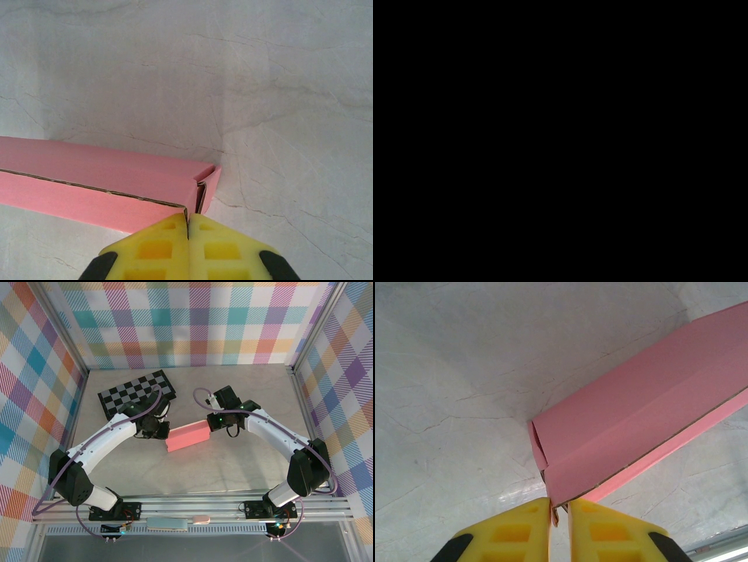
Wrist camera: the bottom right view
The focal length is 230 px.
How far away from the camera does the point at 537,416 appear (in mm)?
229

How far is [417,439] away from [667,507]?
286 mm

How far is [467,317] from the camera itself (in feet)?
0.672

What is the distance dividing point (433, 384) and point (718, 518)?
1.197 feet

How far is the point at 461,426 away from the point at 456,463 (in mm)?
38

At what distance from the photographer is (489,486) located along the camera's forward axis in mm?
234

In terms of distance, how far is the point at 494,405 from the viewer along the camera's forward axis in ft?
0.726

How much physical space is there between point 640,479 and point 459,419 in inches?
8.02

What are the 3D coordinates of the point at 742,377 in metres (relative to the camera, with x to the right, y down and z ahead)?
(0.086, -0.021, 0.105)

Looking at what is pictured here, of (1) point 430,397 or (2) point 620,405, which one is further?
(1) point 430,397

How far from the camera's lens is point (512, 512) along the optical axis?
7.6 centimetres

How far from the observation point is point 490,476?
232 mm

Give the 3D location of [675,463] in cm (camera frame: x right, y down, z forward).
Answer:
(13.7, 4.7, 26.5)

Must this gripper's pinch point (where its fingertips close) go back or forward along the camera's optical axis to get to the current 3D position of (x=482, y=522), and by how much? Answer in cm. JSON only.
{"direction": "back", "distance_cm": 2.3}

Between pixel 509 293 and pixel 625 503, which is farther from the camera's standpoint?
pixel 625 503

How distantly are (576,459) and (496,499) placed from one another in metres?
0.154

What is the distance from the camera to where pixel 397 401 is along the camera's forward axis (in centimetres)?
20.7

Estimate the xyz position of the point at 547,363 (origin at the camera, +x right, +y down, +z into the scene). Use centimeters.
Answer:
(-1.1, -5.8, 22.3)

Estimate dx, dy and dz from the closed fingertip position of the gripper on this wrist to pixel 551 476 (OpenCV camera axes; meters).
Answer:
(-0.004, -0.009, 0.020)

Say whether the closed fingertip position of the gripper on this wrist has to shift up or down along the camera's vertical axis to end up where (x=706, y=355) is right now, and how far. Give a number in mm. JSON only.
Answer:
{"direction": "up", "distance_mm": 79}

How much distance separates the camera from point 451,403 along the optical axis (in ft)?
0.704

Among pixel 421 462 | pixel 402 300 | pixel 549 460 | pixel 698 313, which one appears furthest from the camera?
pixel 698 313

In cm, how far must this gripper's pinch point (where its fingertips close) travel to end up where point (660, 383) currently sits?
10.5

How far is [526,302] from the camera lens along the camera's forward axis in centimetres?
21.1

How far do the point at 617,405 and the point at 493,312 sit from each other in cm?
14.4

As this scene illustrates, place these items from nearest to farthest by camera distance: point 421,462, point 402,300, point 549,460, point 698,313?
1. point 549,460
2. point 402,300
3. point 421,462
4. point 698,313

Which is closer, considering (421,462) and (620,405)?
(620,405)
